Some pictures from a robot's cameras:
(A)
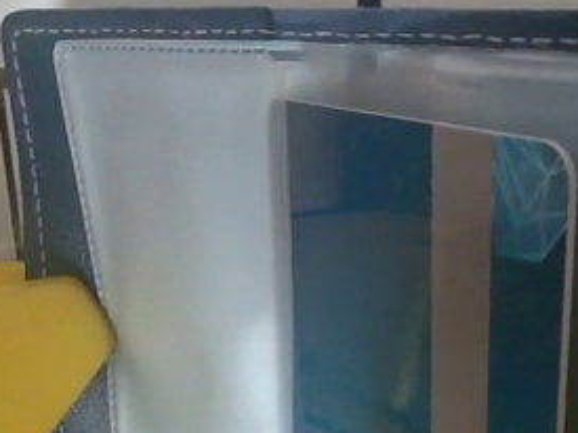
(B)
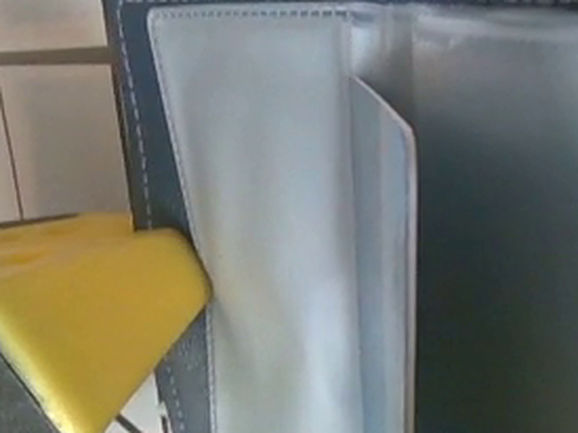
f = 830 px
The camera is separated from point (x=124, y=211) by 203 mm.
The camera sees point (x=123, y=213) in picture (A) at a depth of 142 mm.
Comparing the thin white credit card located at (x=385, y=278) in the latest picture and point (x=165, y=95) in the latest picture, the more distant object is point (x=165, y=95) in the latest picture.
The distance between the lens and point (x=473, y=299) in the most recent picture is 100 mm.
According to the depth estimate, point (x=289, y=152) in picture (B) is 127 mm from the camera.
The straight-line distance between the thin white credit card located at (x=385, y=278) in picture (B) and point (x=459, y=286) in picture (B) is 13 mm.
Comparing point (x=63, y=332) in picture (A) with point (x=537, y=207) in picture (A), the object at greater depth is point (x=63, y=332) in picture (A).
